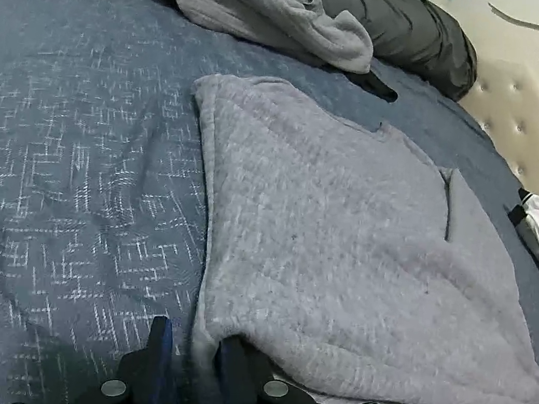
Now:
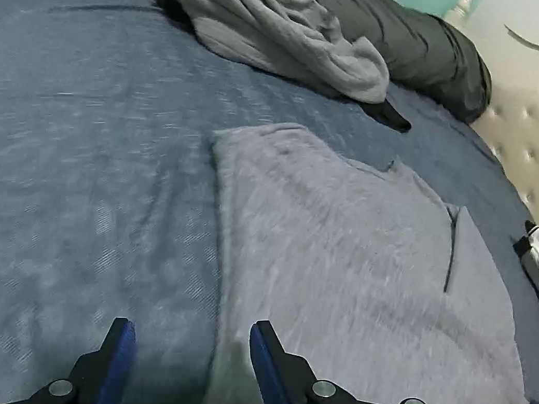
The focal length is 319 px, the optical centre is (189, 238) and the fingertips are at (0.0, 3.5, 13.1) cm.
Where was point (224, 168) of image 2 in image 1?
[206, 108]
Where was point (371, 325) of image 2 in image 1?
[375, 266]
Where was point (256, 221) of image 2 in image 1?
[240, 151]
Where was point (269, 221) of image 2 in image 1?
[255, 152]
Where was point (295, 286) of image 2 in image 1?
[288, 216]
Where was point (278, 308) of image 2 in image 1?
[270, 236]
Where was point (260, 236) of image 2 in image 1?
[246, 166]
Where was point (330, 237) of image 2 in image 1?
[322, 177]
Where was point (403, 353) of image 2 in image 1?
[412, 298]
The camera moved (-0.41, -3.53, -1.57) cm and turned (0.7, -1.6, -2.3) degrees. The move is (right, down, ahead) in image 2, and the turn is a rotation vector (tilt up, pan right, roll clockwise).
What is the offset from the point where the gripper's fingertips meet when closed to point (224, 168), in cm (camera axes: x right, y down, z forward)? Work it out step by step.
Same point in image 1: (206, 108)
Lens distortion: too large to triangulate
Depth ≈ 22.3 cm
Right of the camera ≈ 2.5 cm
Down from the camera ≈ -5.1 cm
From the fingertips = (right, down, depth) − fingertips = (2.5, -5.1, 22.3) − (0.0, 3.5, 13.1) = (2.5, -8.6, 9.2) cm
Would the fingertips close on that exact spot? no
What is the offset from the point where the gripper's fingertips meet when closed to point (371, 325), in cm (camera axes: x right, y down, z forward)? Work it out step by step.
Same point in image 1: (375, 266)
Lens distortion: too large to triangulate
Depth ≈ 18.6 cm
Right of the camera ≈ 12.4 cm
Down from the camera ≈ 5.9 cm
From the fingertips = (right, down, depth) − fingertips = (12.4, 5.9, 18.6) − (0.0, 3.5, 13.1) = (12.4, 2.4, 5.5) cm
Would the fingertips close on that exact spot? no
